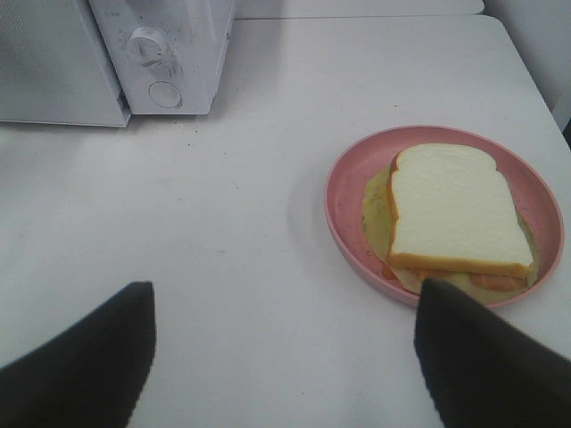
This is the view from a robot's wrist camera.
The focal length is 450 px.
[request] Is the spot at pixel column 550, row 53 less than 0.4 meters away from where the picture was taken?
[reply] No
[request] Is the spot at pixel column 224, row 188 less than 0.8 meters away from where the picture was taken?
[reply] Yes
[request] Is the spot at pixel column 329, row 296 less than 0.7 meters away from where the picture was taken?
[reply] Yes
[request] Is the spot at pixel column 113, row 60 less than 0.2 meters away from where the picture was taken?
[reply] No
